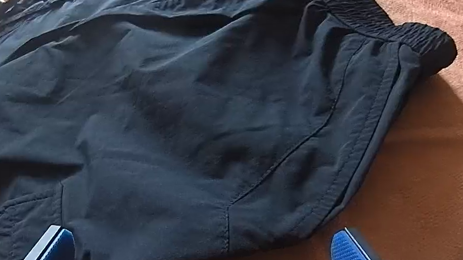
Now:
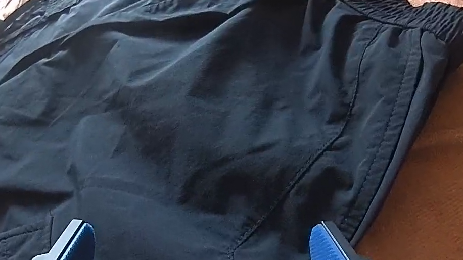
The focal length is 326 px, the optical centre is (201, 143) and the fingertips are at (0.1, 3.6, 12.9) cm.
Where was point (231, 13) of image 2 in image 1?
[234, 17]
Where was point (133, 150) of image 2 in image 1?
[143, 127]
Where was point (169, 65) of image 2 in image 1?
[178, 56]
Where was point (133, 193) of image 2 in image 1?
[142, 162]
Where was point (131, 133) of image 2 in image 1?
[141, 112]
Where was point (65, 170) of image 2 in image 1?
[75, 145]
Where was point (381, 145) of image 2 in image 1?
[362, 131]
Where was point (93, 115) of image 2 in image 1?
[102, 96]
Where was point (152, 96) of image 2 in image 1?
[163, 80]
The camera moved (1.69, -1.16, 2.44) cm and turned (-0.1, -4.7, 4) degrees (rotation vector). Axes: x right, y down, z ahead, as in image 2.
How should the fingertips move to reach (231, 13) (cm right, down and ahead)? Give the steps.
In image 1: (234, 17)
Lens distortion: small
Without the rotation = (234, 17) rotated by (0.1, 4.7, -4) degrees = (252, 12)
Parallax in x = 252 - 231 = 21 px
Pixels from centre = 252 - 201 = 51 px
Depth = (focal length * move right - pixels from centre * move ahead) / parallax = (326 * 1.69 - 51 * 2.44) / 21 = (550.94 - 124.44) / 21 = 426.5 / 21 = 20.3 cm
Right of the camera ~ 2.0 cm
Down from the camera ~ -8.6 cm
Offset = (right, down, depth) - fingertips = (2.0, -8.6, 20.3) - (0.1, 3.6, 12.9) = (1.9, -12.2, 7.4) cm
Is that point where the fingertips would close? no
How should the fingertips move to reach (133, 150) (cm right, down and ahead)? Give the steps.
In image 1: (143, 127)
Lens distortion: small
Without the rotation = (143, 127) rotated by (0.1, 4.7, -4) degrees = (169, 130)
Parallax in x = 169 - 133 = 36 px
Pixels from centre = 169 - 201 = -32 px
Depth = (focal length * move right - pixels from centre * move ahead) / parallax = (326 * 1.69 - (-32) * 2.44) / 36 = (550.94 - (-78.08)) / 36 = 629.02 / 36 = 17.5 cm
Right of the camera = (x - centre x) * depth / focal length = (133 - 201) * 17.5 / 326 = -3.7 cm
Down from the camera = (y - centre y) * depth / focal length = (150 - 143) * 17.5 / 326 = 0.4 cm
Offset = (right, down, depth) - fingertips = (-3.7, 0.4, 17.5) - (0.1, 3.6, 12.9) = (-3.8, -3.2, 4.6) cm
Is that point where the fingertips would close? no
